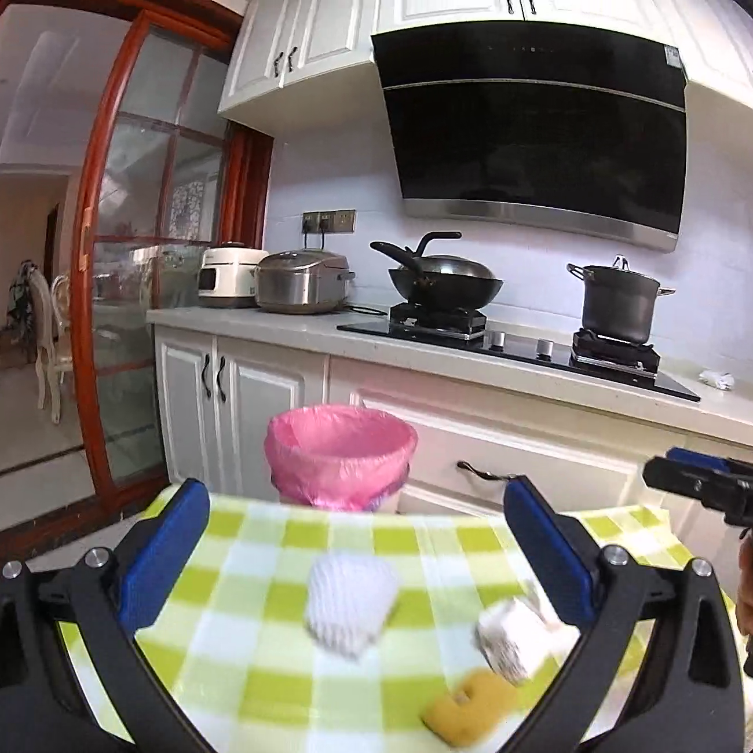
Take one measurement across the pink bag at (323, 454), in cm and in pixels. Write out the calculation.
Physical size ≈ 22.4 cm
Endpoints: (264, 445), (407, 468)
Size in pixels = √((407 − 264)² + (468 − 445)²) = 145 px
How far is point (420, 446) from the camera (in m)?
0.69
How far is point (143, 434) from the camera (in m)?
1.34
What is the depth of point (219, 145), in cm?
130.0
